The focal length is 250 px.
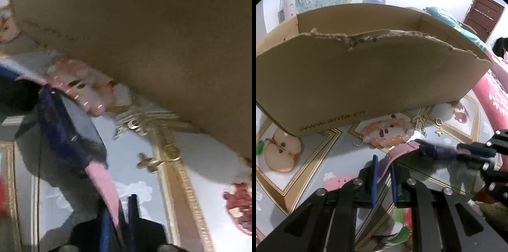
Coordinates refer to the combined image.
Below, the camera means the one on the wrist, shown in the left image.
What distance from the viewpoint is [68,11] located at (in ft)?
0.577

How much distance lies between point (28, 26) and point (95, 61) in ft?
0.299

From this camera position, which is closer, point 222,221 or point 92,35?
point 222,221

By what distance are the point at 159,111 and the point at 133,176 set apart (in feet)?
0.187

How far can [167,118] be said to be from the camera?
0.178 m

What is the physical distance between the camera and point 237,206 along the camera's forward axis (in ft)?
0.458

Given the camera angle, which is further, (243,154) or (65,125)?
(243,154)

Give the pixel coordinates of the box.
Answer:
(195, 50)

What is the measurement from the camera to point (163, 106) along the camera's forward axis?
18.2cm

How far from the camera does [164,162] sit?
155mm

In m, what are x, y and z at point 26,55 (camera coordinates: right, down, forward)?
(-0.091, -0.066, 0.208)

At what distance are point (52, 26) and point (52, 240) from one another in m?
0.172

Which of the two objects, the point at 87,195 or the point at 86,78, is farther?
the point at 86,78

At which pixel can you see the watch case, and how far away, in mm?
(71,129), 119 mm

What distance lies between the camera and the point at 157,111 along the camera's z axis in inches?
7.11

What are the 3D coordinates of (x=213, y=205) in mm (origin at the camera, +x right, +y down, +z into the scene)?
(55, 48, 139)

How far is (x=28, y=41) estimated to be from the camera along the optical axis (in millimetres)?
222

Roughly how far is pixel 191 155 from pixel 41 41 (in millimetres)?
175

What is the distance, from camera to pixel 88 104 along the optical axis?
174 millimetres
